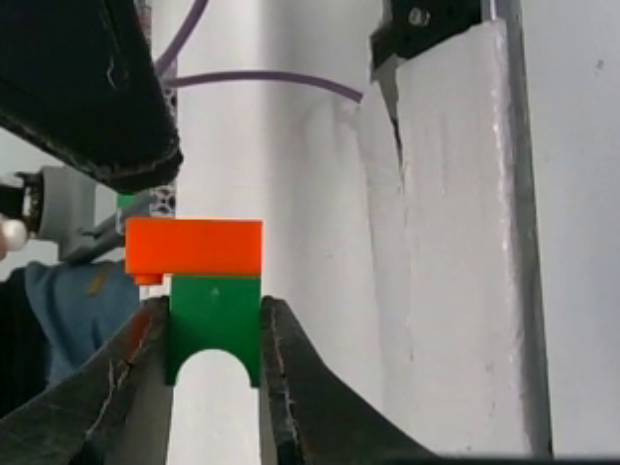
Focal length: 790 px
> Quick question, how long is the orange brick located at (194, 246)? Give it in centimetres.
around 2.3 cm
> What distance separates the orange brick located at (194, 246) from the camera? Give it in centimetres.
around 13.5 cm
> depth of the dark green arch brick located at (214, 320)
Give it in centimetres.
around 13.1 cm
